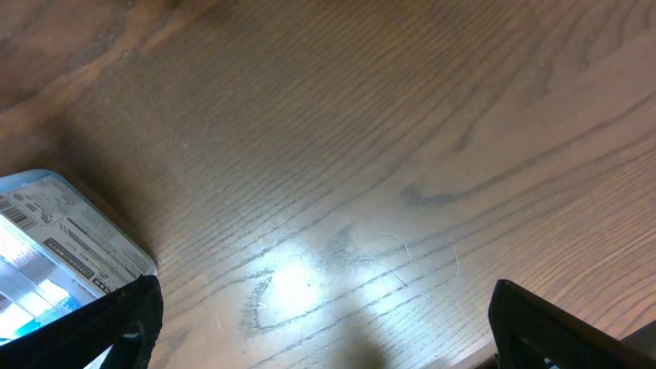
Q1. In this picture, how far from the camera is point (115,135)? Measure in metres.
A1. 0.22 metres

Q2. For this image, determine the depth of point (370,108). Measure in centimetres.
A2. 24 centimetres

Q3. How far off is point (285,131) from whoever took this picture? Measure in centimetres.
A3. 24 centimetres

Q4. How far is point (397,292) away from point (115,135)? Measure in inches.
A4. 10 inches

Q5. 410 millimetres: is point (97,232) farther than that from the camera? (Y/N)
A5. N

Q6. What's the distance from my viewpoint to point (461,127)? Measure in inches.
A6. 10 inches

